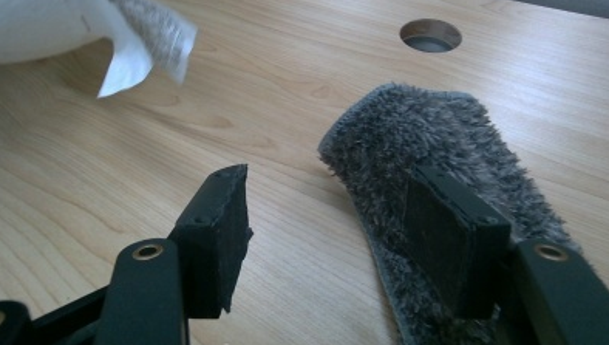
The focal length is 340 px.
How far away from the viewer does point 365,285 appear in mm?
162

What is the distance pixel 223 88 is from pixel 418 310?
197 millimetres

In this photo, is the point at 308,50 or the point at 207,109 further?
the point at 308,50

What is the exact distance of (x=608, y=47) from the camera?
256 mm

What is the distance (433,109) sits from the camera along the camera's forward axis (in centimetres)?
14.6

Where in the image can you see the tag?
(147,50)

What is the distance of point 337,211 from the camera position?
18.6 cm

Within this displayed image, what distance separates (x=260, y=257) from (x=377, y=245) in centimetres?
6.0

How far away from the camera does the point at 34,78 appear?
0.274 m

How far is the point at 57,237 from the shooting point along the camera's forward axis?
18.5cm

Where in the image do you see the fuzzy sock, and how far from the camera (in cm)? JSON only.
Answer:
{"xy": [438, 157], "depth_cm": 13.8}

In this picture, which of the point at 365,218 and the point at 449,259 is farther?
the point at 365,218

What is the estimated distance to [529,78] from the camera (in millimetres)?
242

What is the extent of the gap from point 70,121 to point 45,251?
0.342ft

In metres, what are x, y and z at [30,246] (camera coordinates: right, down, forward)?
(-0.153, 0.041, 0.183)

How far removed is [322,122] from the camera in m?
0.226

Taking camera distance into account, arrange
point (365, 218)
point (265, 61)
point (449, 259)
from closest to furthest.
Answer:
point (449, 259), point (365, 218), point (265, 61)

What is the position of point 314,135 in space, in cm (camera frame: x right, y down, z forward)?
(0.6, -2.4, 22.0)

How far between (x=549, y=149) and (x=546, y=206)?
0.074 meters
